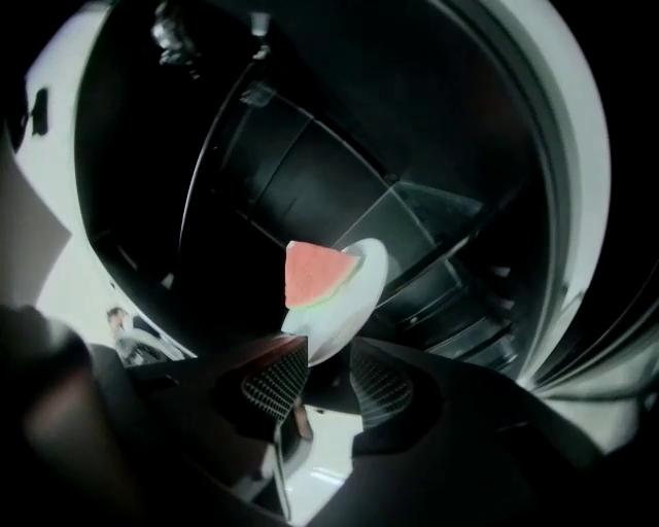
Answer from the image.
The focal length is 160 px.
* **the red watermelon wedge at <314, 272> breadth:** 6.1 centimeters
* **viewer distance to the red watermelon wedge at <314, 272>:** 14.9 centimeters
